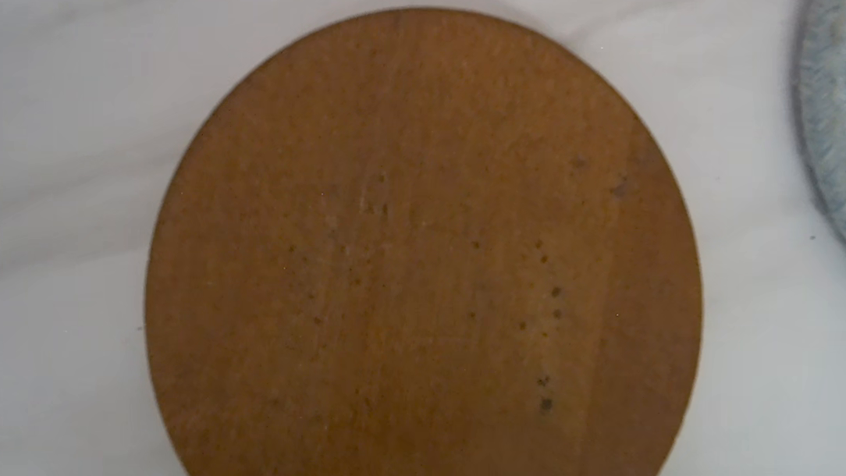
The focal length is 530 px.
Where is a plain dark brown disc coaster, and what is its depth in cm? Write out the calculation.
Pixel: (426, 264)
Endpoints: (146, 311), (701, 311)
Size in pixels = 701 − 146 = 555 px
Real size ≈ 10.6 cm
Depth = focal length × real size ÷ size in pixels = 530 × 10.6 ÷ 555 = 10.1 cm
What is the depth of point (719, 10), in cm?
11.6
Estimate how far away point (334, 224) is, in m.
0.098
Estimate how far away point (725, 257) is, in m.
0.115
